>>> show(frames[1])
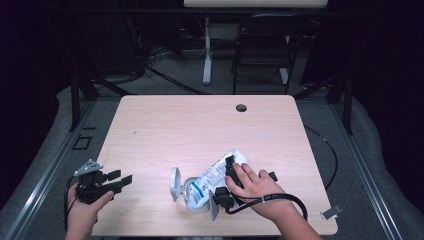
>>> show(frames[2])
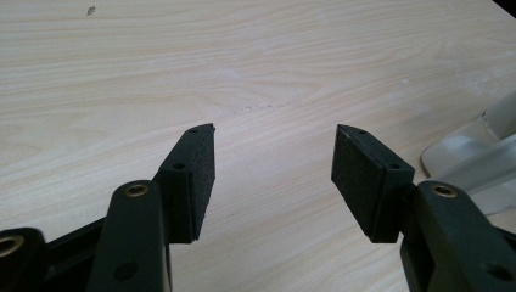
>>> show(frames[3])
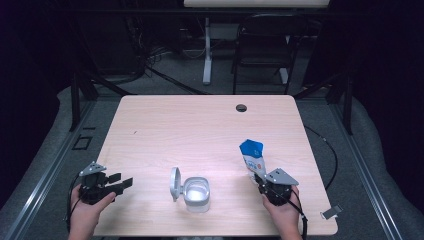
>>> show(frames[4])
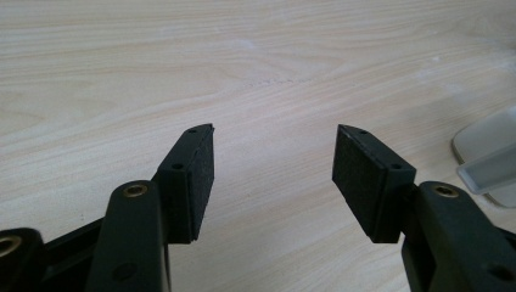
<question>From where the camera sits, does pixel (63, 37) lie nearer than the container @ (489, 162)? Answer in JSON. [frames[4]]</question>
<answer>{"result": false}</answer>
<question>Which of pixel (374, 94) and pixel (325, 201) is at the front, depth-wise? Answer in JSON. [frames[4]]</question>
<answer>{"result": "pixel (325, 201)"}</answer>
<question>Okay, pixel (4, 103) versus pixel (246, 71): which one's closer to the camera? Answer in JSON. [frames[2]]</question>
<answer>{"result": "pixel (4, 103)"}</answer>
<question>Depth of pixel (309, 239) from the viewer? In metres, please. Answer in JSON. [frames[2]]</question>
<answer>{"result_m": 0.187}</answer>
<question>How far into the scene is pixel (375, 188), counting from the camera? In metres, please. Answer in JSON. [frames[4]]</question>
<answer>{"result_m": 0.082}</answer>
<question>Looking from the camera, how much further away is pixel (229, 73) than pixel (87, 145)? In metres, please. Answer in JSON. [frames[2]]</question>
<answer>{"result_m": 0.067}</answer>
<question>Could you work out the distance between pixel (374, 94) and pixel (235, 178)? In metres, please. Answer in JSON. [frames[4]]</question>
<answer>{"result_m": 0.152}</answer>
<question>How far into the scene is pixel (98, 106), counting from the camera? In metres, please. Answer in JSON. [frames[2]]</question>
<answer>{"result_m": 0.202}</answer>
